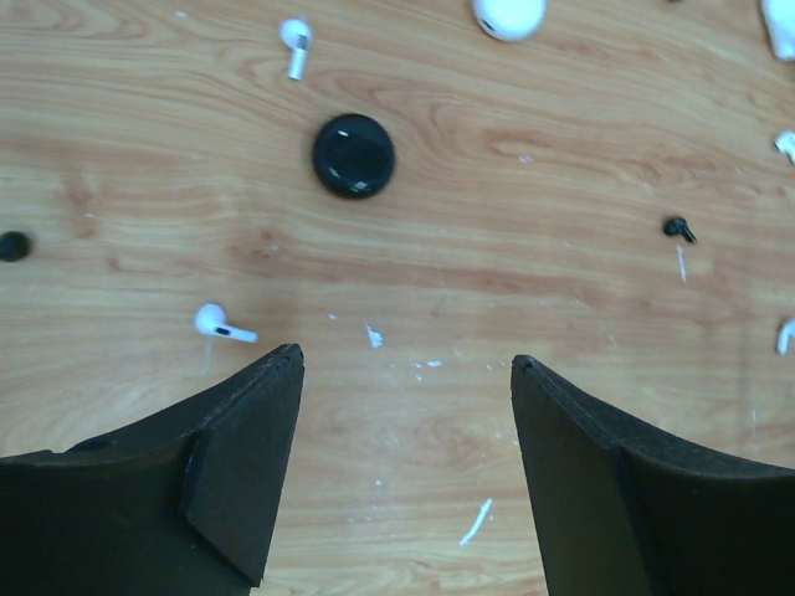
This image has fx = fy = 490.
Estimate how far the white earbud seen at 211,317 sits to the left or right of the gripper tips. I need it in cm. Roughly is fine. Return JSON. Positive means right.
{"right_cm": -10}

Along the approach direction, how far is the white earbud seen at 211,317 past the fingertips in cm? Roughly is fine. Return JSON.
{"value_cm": 7}

